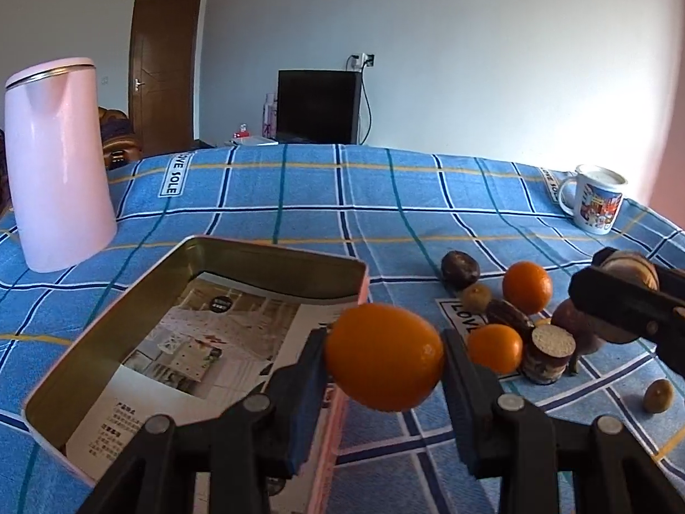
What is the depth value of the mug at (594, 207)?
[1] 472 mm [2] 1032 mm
[1]
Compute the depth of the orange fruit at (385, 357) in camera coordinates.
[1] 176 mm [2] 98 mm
[2]
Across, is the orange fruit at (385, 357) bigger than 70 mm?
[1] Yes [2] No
[2]
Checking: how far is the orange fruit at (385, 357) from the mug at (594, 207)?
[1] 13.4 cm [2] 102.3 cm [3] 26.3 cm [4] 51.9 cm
[4]
